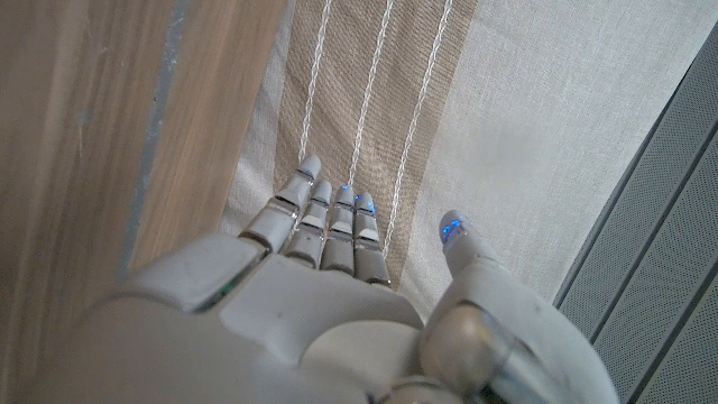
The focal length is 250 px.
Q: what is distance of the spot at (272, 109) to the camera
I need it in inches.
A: 18.8
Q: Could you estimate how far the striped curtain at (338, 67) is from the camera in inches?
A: 18.9
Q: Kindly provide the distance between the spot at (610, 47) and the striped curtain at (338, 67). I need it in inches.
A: 19.8
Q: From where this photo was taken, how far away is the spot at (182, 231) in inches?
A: 14.6
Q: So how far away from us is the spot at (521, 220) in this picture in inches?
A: 22.3
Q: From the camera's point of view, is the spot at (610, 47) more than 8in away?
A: yes
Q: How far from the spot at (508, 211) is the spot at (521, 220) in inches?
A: 1.4
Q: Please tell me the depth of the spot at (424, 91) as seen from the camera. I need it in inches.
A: 19.8
